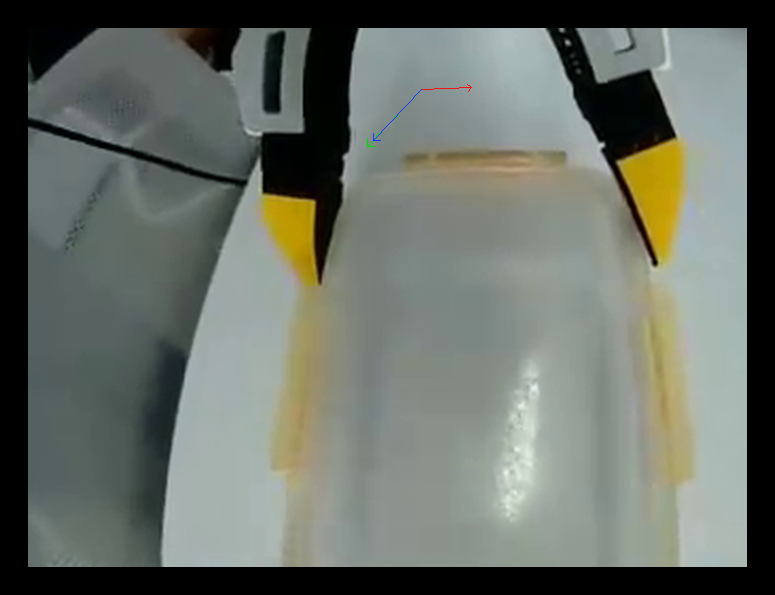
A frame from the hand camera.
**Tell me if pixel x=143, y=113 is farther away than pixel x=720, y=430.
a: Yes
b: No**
a

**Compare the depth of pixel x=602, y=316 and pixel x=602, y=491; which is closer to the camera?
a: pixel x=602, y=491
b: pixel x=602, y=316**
a

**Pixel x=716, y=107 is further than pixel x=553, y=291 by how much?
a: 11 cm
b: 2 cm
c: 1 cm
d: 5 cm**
a

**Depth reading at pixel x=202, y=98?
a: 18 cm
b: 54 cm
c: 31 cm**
c

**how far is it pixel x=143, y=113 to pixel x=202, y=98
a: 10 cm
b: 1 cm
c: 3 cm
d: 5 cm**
d

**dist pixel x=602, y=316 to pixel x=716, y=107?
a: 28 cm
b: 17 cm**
a

